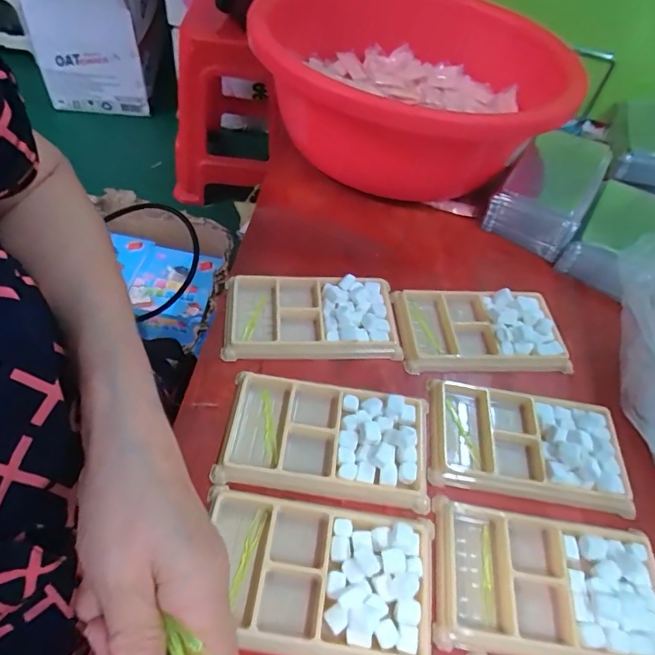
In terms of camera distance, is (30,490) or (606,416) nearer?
(30,490)

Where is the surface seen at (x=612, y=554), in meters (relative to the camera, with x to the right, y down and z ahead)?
(0.170, 0.136, 0.277)

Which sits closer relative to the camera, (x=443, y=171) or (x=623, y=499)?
(x=623, y=499)

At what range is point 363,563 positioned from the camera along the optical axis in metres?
0.258

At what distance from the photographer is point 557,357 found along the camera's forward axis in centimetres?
36.1

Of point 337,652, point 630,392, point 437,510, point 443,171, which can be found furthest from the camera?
point 443,171

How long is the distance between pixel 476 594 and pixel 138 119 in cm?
179.9

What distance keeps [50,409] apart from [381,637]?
7.93 inches

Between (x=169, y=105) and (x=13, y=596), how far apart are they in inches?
67.63

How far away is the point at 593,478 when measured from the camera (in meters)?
0.299

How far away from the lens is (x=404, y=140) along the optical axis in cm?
36.0

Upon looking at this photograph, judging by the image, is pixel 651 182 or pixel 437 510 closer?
pixel 437 510

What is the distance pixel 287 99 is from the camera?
16.68 inches

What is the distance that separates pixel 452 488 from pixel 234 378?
0.168 meters

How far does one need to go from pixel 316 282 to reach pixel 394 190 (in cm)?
12.5

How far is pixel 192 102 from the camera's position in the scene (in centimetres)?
126.4

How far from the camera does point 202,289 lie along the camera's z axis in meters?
0.906

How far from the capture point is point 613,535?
0.936 ft

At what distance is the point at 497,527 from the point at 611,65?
1.694 feet

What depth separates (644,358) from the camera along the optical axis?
332mm

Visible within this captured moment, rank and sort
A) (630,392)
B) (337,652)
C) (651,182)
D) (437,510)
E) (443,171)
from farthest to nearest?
(651,182) > (443,171) > (630,392) > (437,510) > (337,652)

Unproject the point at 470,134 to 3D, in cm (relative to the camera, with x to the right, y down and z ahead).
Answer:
(10.5, -14.2, 34.0)

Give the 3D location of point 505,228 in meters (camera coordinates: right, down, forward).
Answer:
(0.170, -0.094, 0.442)
